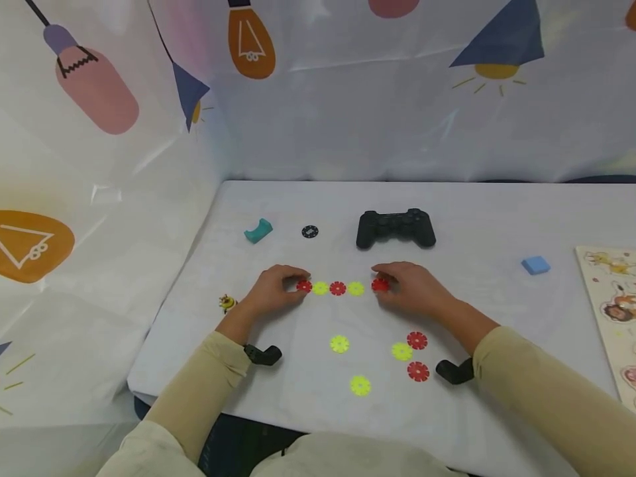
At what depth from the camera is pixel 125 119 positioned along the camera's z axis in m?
0.438

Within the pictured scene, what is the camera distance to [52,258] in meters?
0.389

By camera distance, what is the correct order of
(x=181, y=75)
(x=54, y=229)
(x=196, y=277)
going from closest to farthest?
1. (x=54, y=229)
2. (x=181, y=75)
3. (x=196, y=277)

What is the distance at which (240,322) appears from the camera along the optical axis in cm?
50.6

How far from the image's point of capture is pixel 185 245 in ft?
2.196

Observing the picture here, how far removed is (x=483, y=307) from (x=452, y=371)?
0.508 feet

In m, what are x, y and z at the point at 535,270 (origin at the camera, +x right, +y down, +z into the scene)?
(0.385, 0.064, 0.588)

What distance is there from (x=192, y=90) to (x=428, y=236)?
0.568 metres

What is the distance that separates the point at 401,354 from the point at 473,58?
0.556 meters

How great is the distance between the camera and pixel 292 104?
62.2 cm

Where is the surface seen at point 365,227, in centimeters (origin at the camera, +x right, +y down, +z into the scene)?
(9.7, -2.6, 65.2)

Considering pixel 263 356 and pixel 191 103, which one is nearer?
pixel 263 356

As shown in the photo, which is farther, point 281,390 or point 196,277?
point 196,277

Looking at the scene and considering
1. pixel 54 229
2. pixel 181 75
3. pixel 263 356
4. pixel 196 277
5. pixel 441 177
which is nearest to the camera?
pixel 54 229

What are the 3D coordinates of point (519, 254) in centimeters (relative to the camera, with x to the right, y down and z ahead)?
(37.7, 3.3, 61.7)

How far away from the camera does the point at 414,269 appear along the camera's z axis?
0.526 meters

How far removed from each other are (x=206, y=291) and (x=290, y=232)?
239 millimetres

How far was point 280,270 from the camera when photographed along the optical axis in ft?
1.921

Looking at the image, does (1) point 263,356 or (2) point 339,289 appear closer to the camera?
(1) point 263,356

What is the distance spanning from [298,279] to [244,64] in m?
0.474

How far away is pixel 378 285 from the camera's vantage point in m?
0.595

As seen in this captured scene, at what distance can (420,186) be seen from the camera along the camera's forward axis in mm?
754

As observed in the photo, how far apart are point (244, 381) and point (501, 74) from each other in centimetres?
72.5
